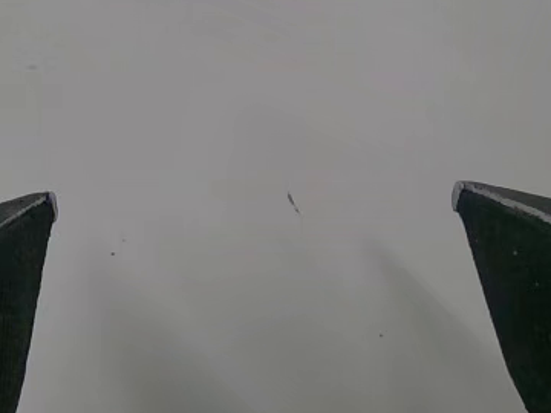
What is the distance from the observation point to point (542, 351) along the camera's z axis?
8.3 centimetres

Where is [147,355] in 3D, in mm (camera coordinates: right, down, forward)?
(-26, 30, 121)

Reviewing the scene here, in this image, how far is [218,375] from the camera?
0.127 meters

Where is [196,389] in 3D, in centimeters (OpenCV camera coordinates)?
(-1.6, 3.7, 12.3)

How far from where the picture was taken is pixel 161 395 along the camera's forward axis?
119 millimetres

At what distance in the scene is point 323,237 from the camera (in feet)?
0.494

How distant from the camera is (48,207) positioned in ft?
0.329

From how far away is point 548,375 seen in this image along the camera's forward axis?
0.267 ft

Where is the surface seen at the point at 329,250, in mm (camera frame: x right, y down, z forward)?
(13, 10, 149)

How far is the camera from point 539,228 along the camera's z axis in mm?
82

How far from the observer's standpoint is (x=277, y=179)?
0.518 ft

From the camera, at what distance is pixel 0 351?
7.4 cm
